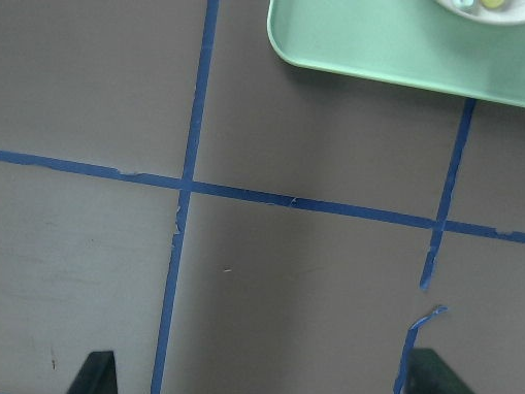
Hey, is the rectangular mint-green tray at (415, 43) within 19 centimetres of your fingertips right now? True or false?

false

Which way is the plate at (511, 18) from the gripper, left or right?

right

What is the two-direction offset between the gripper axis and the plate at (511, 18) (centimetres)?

right by 21.7 centimetres; up by 17.3 centimetres

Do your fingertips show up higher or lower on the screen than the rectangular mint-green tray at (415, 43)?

lower

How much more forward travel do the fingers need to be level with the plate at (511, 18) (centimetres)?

28.2 centimetres

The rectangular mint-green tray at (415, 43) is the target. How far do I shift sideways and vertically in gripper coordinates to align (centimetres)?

right by 14.5 centimetres; up by 15.5 centimetres

